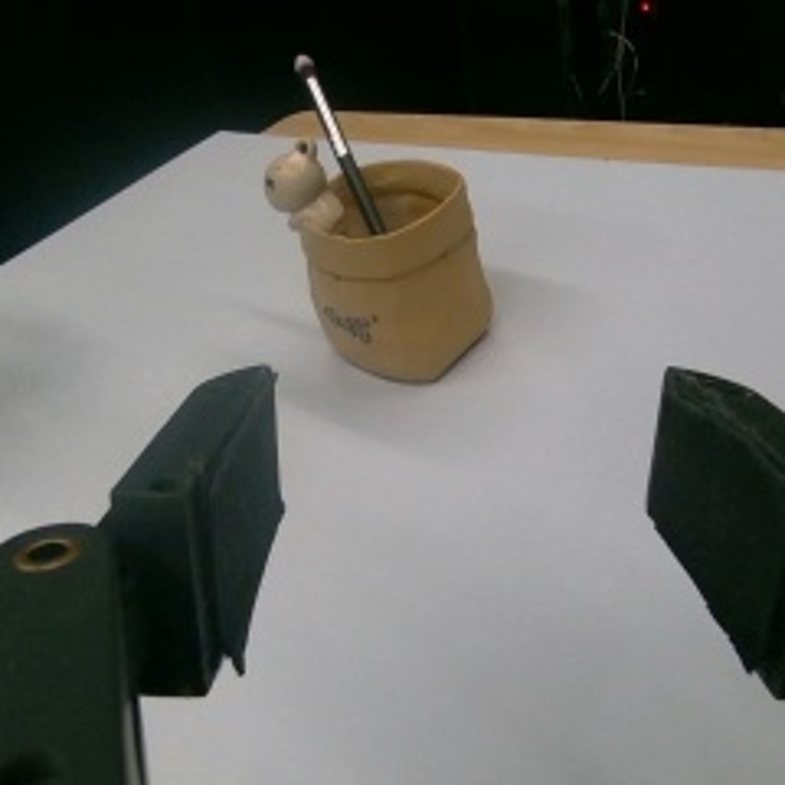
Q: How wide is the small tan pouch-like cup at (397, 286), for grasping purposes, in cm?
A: Approx. 8 centimetres
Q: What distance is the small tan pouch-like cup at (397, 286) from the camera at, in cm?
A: Approx. 29 centimetres
